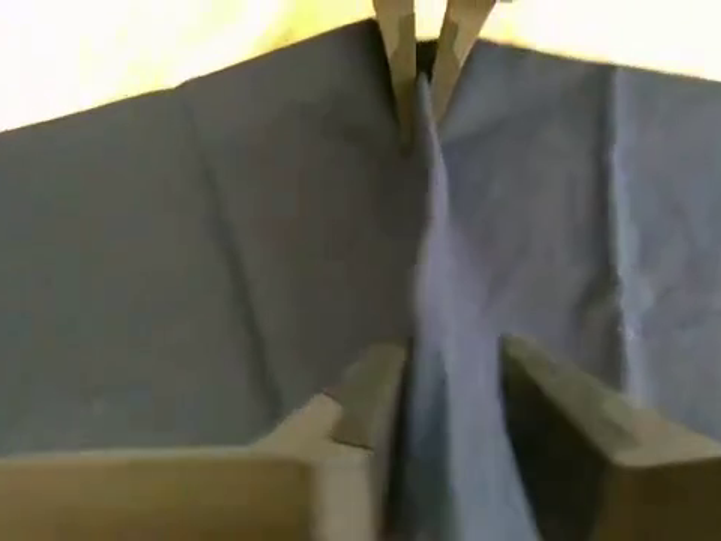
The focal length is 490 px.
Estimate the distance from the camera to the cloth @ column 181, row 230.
~18.8 cm

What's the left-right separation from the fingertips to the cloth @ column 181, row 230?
10.2 cm left

